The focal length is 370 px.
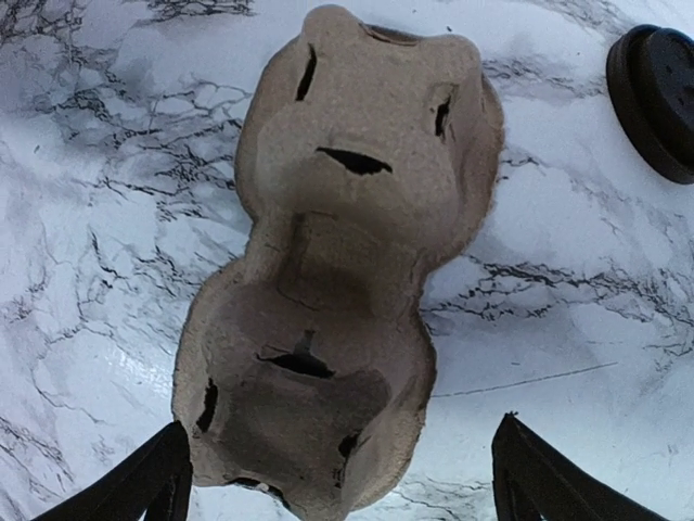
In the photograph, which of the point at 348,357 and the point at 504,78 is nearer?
the point at 348,357

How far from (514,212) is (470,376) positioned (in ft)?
0.230

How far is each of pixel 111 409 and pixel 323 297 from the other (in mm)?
124

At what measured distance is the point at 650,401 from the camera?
0.441ft

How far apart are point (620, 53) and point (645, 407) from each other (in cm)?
17.8

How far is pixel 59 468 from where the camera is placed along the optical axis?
0.501ft

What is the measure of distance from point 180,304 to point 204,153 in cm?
6.6

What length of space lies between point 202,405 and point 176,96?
5.40 inches

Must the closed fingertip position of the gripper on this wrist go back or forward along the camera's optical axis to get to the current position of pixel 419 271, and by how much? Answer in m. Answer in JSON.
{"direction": "forward", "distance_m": 0.044}

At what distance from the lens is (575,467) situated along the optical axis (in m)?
0.063

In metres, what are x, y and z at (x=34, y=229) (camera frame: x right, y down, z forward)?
(-0.168, -0.015, 0.159)

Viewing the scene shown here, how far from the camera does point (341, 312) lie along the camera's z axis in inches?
5.14

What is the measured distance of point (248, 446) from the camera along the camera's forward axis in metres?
0.099

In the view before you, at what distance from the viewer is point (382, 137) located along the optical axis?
10.2 centimetres

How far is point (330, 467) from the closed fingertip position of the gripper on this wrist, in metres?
0.013

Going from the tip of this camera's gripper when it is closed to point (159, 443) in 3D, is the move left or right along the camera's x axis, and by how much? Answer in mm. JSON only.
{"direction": "left", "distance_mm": 46}

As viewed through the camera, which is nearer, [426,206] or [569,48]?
[426,206]

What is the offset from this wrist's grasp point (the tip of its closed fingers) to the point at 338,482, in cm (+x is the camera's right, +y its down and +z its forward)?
(-0.1, 1.7, 0.7)

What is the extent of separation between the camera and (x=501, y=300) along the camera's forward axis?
5.62 inches

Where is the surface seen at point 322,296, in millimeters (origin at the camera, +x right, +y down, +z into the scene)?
(-6, 14, 134)

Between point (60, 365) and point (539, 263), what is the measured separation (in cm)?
23.8

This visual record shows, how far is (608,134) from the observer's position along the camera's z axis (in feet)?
0.466

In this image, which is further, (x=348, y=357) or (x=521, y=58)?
(x=521, y=58)

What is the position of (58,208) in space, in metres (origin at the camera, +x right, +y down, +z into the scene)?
(-0.148, -0.026, 0.158)

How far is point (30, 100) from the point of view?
0.164 meters
